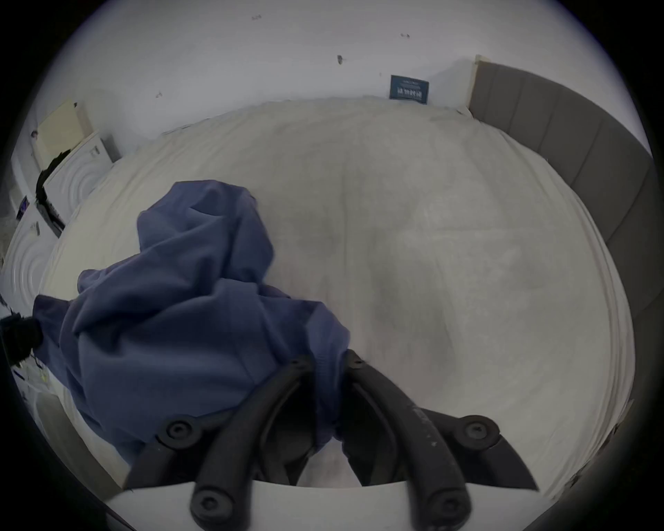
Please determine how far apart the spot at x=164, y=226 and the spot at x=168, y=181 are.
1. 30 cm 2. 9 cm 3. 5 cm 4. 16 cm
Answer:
4
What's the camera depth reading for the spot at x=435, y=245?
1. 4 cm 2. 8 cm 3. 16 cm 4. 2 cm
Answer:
3
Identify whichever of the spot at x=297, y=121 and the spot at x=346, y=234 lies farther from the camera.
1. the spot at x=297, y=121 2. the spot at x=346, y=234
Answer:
1
